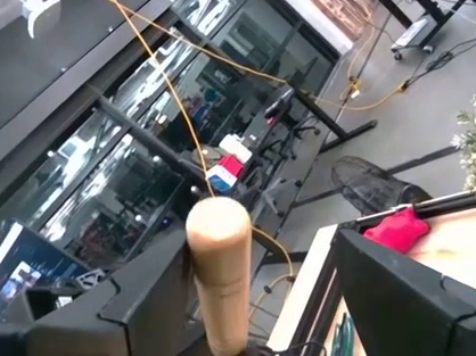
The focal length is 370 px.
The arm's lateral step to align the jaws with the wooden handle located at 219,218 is 14 mm to the left.
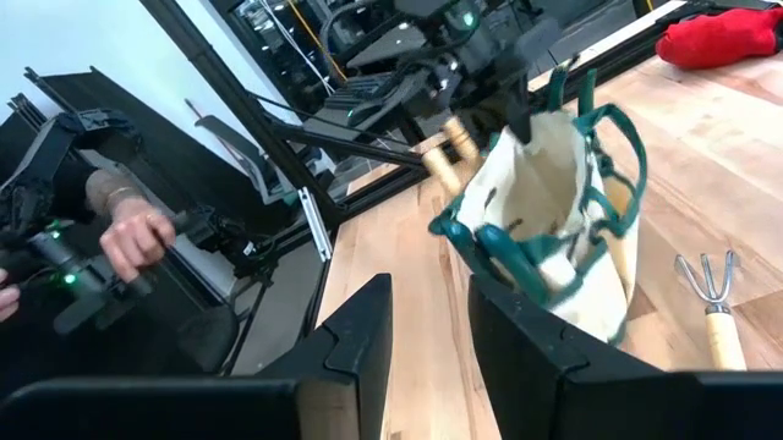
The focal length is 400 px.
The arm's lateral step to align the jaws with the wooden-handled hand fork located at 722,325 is 229 mm to the right.
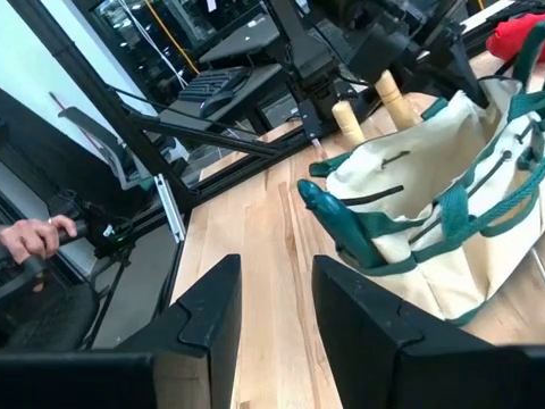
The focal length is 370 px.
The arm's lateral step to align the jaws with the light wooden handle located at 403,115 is 149 mm to the right.
